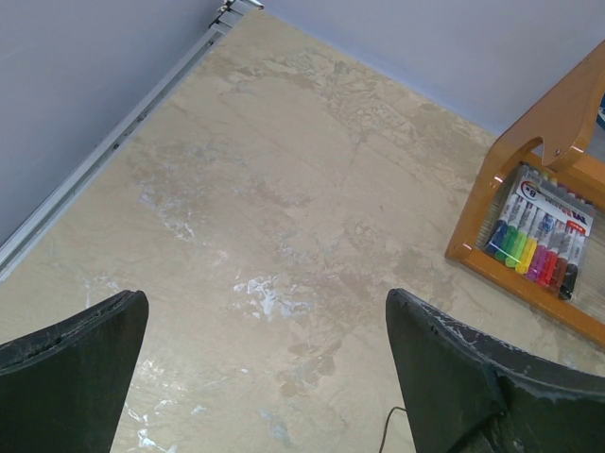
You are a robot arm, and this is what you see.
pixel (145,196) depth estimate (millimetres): 419
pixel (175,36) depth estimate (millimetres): 511
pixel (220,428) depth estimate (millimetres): 349
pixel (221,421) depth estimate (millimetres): 352
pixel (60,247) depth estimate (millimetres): 382
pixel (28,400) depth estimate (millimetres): 77
